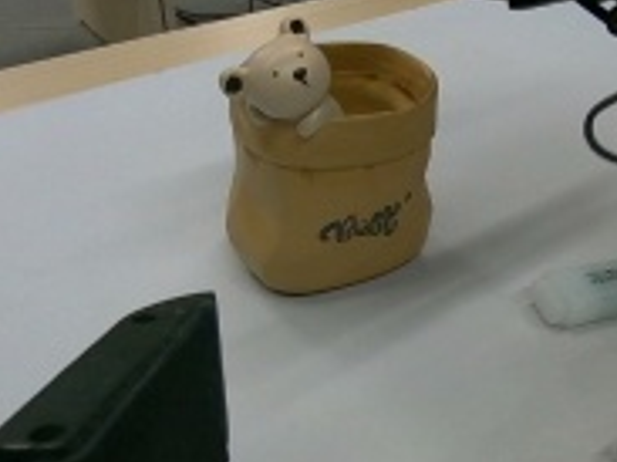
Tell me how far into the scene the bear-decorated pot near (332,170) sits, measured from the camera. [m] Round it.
0.26
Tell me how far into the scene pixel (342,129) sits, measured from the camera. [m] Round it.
0.26
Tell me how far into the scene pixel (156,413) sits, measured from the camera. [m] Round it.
0.08
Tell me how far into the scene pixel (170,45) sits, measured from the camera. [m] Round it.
0.54
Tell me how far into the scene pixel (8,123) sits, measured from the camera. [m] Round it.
0.41
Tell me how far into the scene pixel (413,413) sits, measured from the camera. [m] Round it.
0.25
